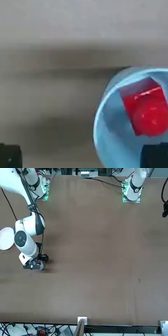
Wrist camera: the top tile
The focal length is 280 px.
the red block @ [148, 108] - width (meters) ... 0.03
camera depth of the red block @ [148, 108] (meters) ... 0.20
